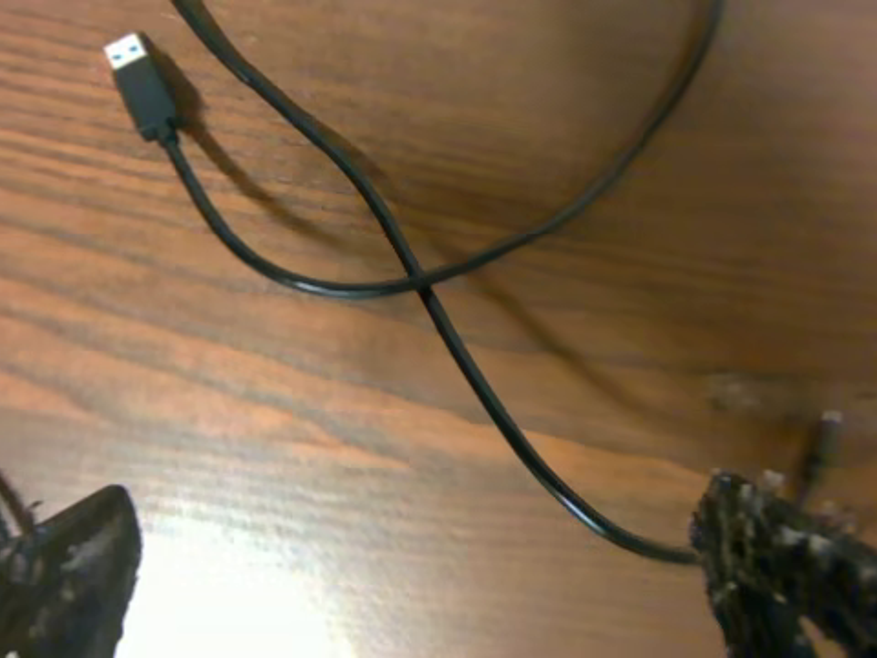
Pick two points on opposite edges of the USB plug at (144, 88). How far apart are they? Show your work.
True span ~ 1.5 cm
Edge pixels: (122, 99), (164, 80)
Span in the image = sqrt((164 - 122)**2 + (99 - 80)**2) = 46 px
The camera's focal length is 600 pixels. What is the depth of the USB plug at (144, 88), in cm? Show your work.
Depth = focal length * true span / span in the image = 600 * 1.5 / 46 = 19.6 cm
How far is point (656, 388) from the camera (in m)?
0.207
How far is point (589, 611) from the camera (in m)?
0.202
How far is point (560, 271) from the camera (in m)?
0.207
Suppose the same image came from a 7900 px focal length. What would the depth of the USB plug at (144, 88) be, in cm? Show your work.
Depth = focal length * true span / span in the image = 7900 * 1.5 / 46 = 257.6 cm
